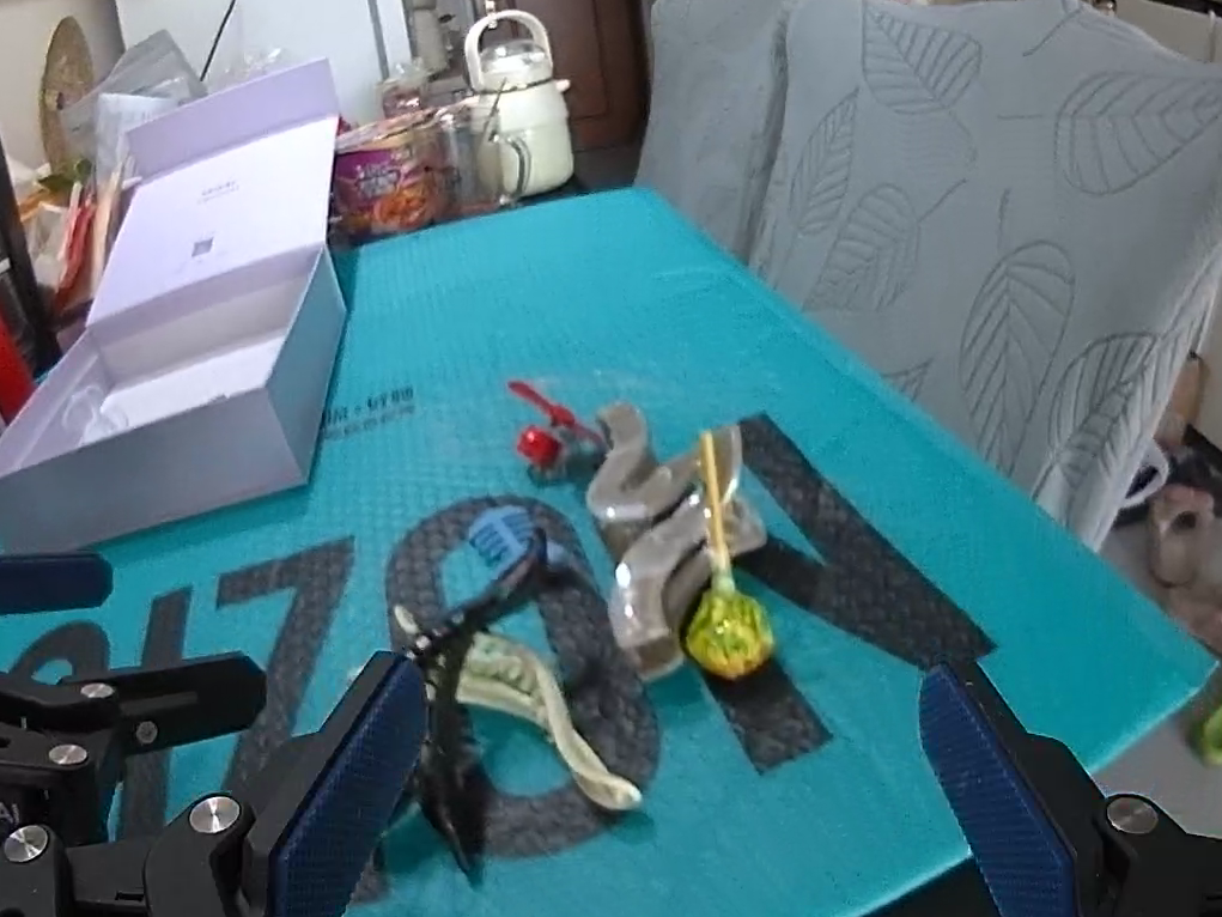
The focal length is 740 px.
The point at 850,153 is 2 inches above the tabletop.
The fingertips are 3 inches off the tabletop.
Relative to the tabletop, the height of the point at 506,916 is 0 inches.
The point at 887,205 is 1 inch above the tabletop.
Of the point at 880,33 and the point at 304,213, the point at 880,33 is higher.
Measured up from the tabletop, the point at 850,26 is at 6 inches.
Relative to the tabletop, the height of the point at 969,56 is 5 inches.
